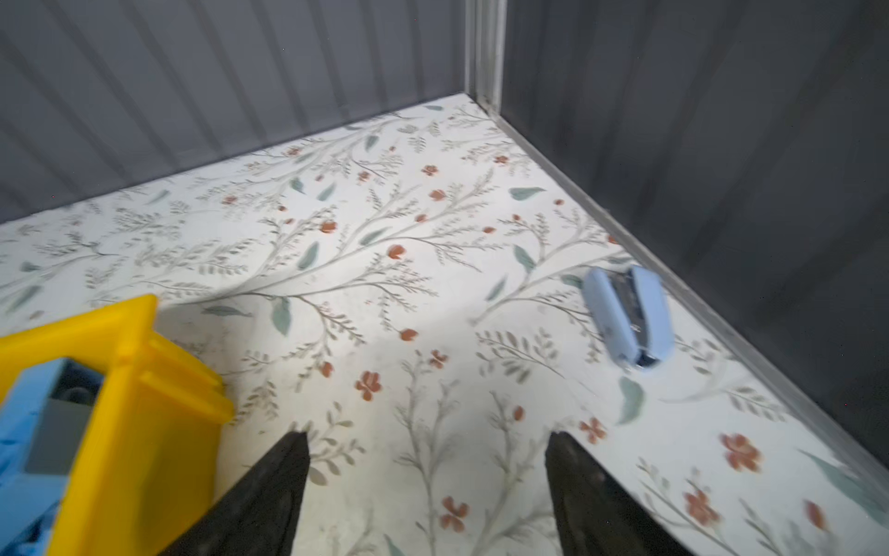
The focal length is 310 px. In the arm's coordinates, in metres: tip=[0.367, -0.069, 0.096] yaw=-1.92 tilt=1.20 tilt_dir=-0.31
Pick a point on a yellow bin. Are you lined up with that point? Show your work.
Yellow bin: pixel (140, 487)
Where the gripper would land if it went straight down: (447, 500)
Offset right in the picture ≈ -0.119 m
Offset up in the picture ≈ -0.004 m
Picture right, in the arm's axes = (cos(yaw), sin(yaw)) = (cos(-1.92), sin(-1.92)) = (-0.342, -0.940)
Picture up, in the arm's axes = (-sin(yaw), cos(yaw)) = (0.940, -0.342)
Move = offset right × picture right + offset up × picture up = -0.119 × (-0.342, -0.940) + (-0.004) × (0.940, -0.342) = (0.037, 0.113) m
Target = tip + move = (0.367, -0.069) + (0.037, 0.113) = (0.404, 0.044) m
Distance to move = √(0.037² + 0.113²) = 0.119 m
Lined up (within 0.02 m)? 0.119 ≥ 0.02, so no
